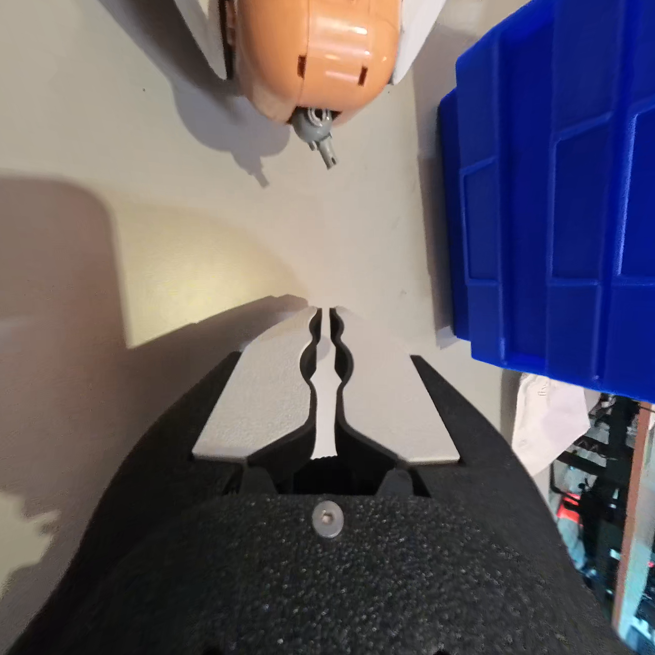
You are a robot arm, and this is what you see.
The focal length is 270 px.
Compare the depth of the white crumpled sheet near (546, 418) and the grey ball-joint pin near (317, 133). Which is farther?

the white crumpled sheet

In terms of distance from the camera, does the spot at pixel (472, 420) exceed the spot at pixel (464, 220)?

no

Taking 3 inches as the threshold, is the spot at pixel (350, 484) beyond it from the camera?

yes

Depth of the spot at pixel (305, 47) from the viewer? No need to be exact.

3 inches

